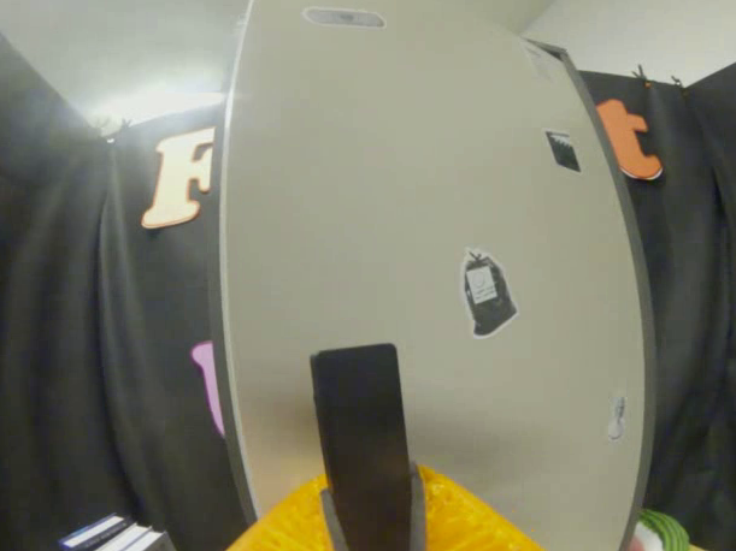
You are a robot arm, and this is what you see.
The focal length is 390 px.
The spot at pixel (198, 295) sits 78 cm from the camera.
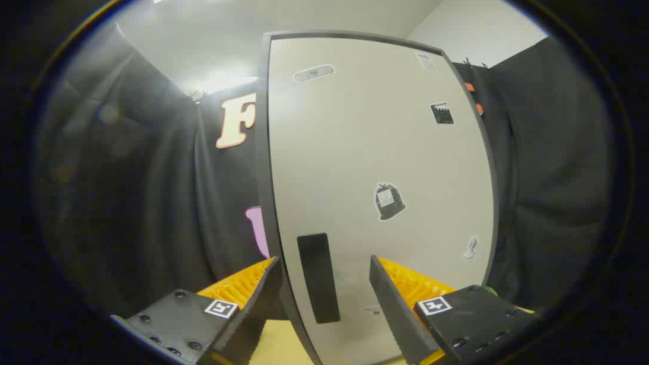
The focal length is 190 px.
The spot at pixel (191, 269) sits 60 cm from the camera.
